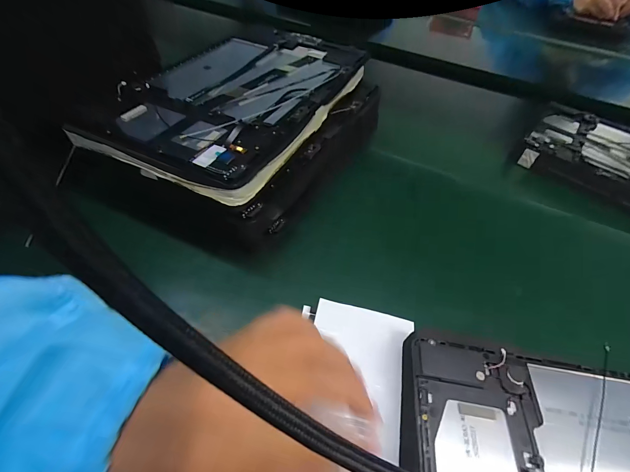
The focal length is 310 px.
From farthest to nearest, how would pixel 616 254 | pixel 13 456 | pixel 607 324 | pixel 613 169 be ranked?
pixel 613 169
pixel 616 254
pixel 607 324
pixel 13 456

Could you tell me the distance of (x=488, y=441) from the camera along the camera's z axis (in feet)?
0.53

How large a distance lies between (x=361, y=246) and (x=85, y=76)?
0.829ft

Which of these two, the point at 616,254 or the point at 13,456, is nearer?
the point at 13,456

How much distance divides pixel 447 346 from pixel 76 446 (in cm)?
18.7

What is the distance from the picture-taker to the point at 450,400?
0.561 feet

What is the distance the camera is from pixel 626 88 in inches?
34.34

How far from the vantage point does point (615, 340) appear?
0.23m

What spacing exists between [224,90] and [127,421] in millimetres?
243

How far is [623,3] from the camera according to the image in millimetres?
758

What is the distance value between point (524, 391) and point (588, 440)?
36mm

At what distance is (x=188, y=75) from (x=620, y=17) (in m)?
1.07

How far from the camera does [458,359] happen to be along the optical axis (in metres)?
0.18

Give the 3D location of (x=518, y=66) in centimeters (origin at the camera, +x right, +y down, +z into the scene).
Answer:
(65.7, -54.8, 99.6)

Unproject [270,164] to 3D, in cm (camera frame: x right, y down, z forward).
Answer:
(-3.1, -5.0, 21.4)

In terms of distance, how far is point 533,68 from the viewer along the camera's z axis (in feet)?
3.36

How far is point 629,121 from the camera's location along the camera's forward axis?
0.75m

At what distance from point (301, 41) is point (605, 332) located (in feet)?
1.24

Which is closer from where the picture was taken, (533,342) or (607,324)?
(533,342)

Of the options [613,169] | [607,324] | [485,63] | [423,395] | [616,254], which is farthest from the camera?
[485,63]

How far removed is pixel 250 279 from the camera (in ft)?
0.79

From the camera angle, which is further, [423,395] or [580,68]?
[580,68]

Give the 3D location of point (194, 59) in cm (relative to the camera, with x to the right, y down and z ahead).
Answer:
(-11.8, -17.3, 30.2)
